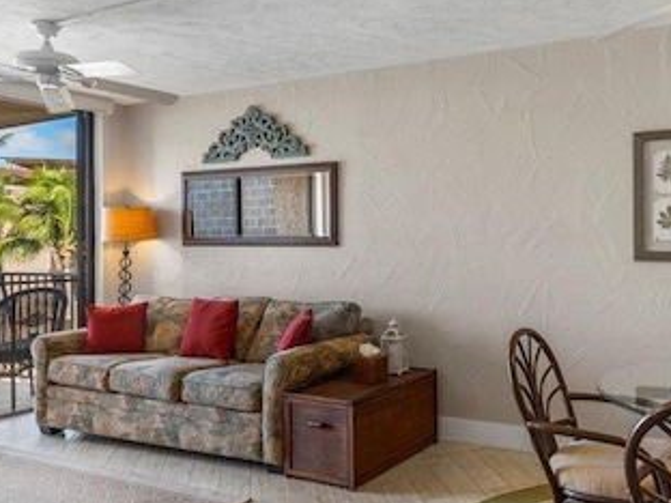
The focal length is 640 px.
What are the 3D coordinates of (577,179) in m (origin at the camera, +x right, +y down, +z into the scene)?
(1.46, -0.44, 3.66)

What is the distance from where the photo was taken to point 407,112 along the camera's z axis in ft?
14.3

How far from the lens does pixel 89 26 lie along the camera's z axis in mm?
3937

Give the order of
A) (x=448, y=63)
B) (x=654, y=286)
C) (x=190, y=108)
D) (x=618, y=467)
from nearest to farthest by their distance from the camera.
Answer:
(x=618, y=467)
(x=654, y=286)
(x=448, y=63)
(x=190, y=108)

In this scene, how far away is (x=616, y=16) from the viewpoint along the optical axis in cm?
324

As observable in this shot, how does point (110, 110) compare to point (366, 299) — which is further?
point (110, 110)

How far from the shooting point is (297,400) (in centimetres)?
369

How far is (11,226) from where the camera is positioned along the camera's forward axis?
5935 mm

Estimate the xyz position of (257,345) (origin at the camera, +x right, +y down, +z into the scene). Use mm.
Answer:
(-500, 644, 4654)

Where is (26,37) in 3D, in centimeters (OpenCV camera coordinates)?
(-177, -127, 424)

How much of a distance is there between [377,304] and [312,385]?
0.88 meters

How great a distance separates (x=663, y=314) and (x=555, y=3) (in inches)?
71.5

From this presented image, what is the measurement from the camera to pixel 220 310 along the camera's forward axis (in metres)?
4.69

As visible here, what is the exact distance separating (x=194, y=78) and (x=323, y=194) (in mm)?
1306

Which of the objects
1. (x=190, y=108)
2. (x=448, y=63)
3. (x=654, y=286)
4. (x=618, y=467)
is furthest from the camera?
(x=190, y=108)

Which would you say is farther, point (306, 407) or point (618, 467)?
point (306, 407)

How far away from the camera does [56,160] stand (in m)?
6.02

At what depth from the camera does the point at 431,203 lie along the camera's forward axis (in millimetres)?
4255

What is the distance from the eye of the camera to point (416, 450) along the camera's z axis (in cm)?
398

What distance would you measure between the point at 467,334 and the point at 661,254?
134cm

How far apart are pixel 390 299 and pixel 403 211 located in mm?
620

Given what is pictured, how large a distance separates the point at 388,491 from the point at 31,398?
3724 mm

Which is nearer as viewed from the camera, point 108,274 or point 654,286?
point 654,286
